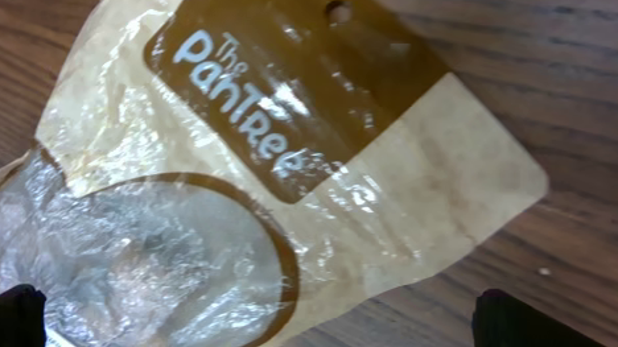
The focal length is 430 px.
Which is the far one, the spot at pixel x=223, y=7 or the spot at pixel x=400, y=327? Reply in plain English.
=> The farther one is the spot at pixel x=400, y=327.
Relative to the spot at pixel x=568, y=251, how far back does the spot at pixel x=351, y=313 sit? Reply in plain English.
=> The spot at pixel x=351, y=313 is farther by 0.026 meters.
What is the depth value of the spot at pixel x=437, y=253? Reply in plain English.
=> 0.141 meters, roughly.
